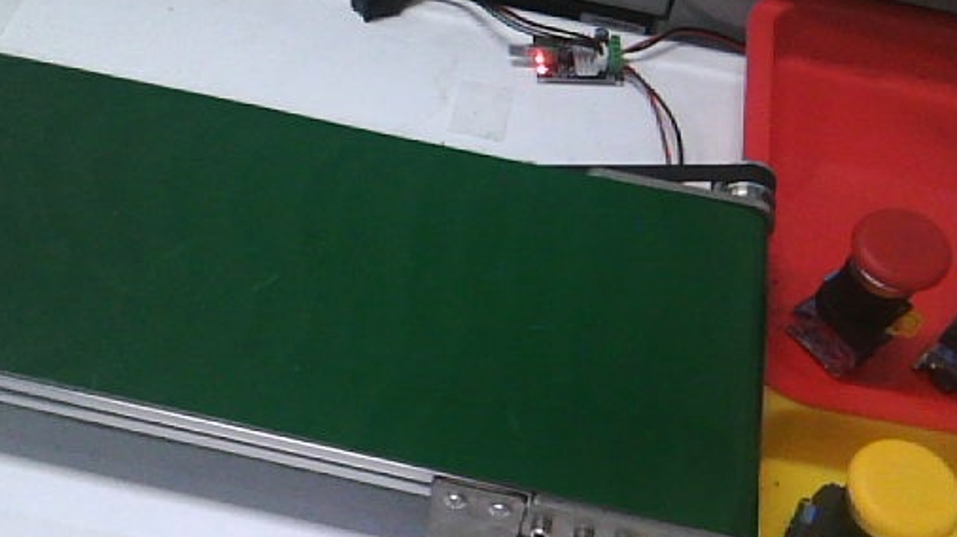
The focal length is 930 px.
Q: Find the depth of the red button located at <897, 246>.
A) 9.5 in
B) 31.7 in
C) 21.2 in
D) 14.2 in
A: D
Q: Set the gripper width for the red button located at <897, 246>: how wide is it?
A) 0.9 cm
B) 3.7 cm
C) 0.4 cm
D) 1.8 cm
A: B
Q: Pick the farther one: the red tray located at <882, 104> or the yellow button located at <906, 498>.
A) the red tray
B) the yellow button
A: A
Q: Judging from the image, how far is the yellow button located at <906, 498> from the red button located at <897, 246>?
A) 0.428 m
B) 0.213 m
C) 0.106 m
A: C
